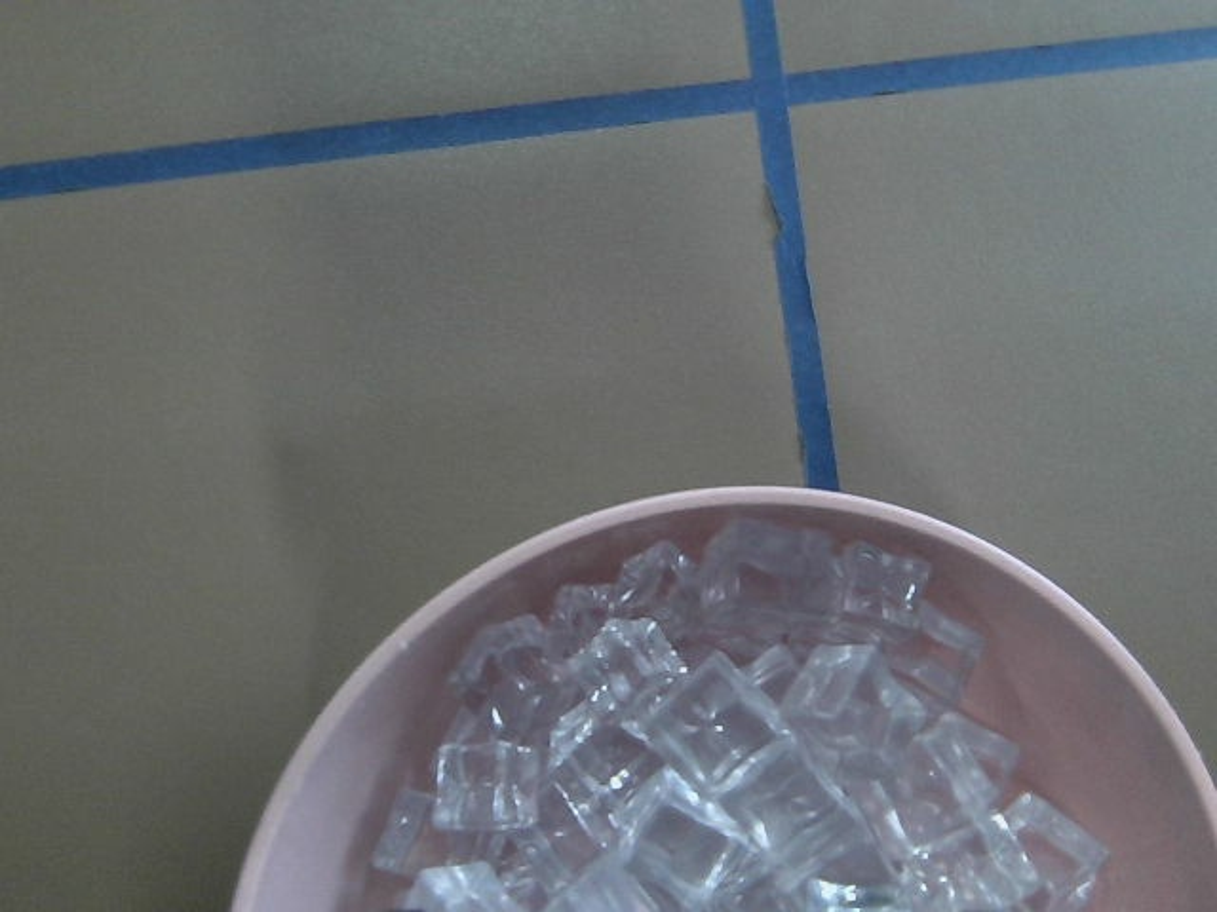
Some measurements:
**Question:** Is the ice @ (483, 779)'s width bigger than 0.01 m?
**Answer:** Yes

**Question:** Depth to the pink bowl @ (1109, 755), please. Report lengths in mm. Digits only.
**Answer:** 195

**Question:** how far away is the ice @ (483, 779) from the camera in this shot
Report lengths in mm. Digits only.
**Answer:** 206

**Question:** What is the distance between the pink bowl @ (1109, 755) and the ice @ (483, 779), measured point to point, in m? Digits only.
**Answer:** 0.142

